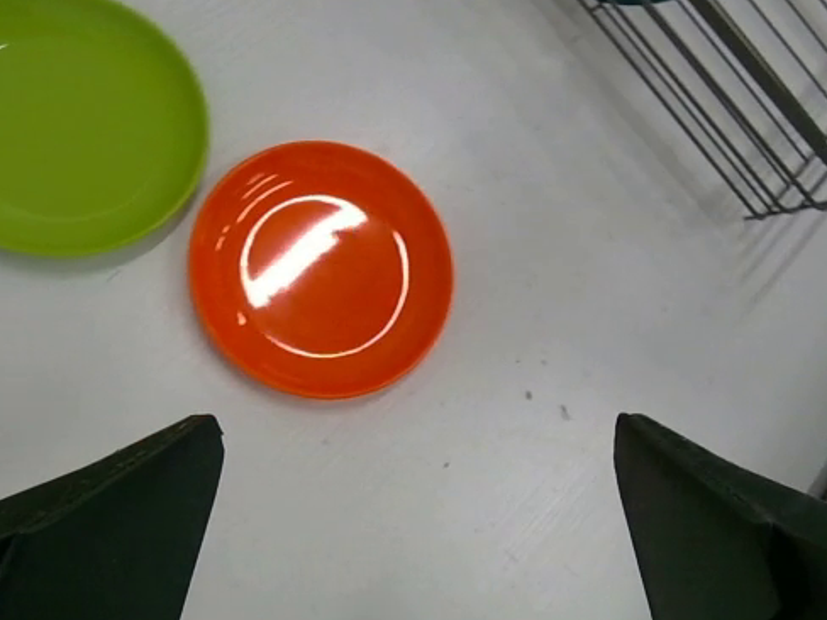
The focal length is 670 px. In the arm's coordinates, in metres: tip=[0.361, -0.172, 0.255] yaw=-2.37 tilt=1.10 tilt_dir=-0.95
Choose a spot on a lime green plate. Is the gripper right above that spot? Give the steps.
Lime green plate: at (51, 114)
Where the gripper would land: (307, 461)
Offset right in the picture ≈ -0.144 m
Offset up in the picture ≈ 0.182 m
Picture right, in the arm's axes = (cos(yaw), sin(yaw)) = (cos(-2.37), sin(-2.37)) = (-0.717, -0.697)
Picture up, in the arm's axes = (-sin(yaw), cos(yaw)) = (0.697, -0.717)
Move = offset right × picture right + offset up × picture up = -0.144 × (-0.717, -0.697) + 0.182 × (0.697, -0.717) = (0.230, -0.030) m
New position = tip + move = (0.361, -0.172) + (0.230, -0.030) = (0.591, -0.202) m
Length of the move = √(0.230² + (-0.030)²) = 0.232 m
Lined up (within 0.02 m)? 0.232 ≥ 0.02, so no
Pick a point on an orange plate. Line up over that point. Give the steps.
Orange plate: at (322, 261)
Where the gripper would land: (307, 461)
Offset right in the picture ≈ 0.004 m
Offset up in the picture ≈ 0.115 m
Picture right, in the arm's axes = (cos(yaw), sin(yaw)) = (cos(-2.37), sin(-2.37)) = (-0.717, -0.697)
Picture up, in the arm's axes = (-sin(yaw), cos(yaw)) = (0.697, -0.717)
Move = offset right × picture right + offset up × picture up = 0.004 × (-0.717, -0.697) + 0.115 × (0.697, -0.717) = (0.077, -0.085) m
New position = tip + move = (0.361, -0.172) + (0.077, -0.085) = (0.438, -0.257) m
Length of the move = √(0.077² + (-0.085)²) = 0.115 m
Lined up before the move (within 0.02 m)? 0.115 ≥ 0.02, so no
